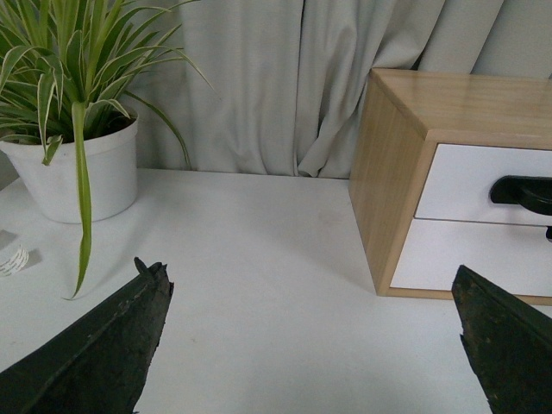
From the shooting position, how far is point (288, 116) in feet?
1.83

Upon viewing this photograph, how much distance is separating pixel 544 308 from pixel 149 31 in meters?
0.62

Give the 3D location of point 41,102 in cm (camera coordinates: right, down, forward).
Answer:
(-18.4, -8.6, 26.8)

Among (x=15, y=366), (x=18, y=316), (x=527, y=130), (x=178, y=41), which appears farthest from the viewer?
(x=178, y=41)

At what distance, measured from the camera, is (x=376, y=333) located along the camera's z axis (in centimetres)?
36.3

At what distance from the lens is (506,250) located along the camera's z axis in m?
0.36

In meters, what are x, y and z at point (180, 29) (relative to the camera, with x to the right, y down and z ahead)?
(-0.136, -0.261, 0.490)

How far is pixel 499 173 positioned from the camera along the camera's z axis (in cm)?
30.9

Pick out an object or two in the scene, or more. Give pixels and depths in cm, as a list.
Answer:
- drawer (474, 181): 31.4 cm
- handle (522, 192): 30.3 cm

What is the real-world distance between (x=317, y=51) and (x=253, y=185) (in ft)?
0.79

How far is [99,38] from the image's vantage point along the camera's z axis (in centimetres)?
39.2

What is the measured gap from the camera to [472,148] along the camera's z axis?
0.30 m

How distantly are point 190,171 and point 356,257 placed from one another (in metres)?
0.35

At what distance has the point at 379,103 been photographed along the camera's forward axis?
45.1cm

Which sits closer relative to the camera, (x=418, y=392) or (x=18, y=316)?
(x=418, y=392)

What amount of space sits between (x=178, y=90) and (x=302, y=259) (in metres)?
0.34

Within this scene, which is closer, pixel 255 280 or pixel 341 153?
pixel 255 280

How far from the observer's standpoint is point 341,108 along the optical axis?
0.54 metres
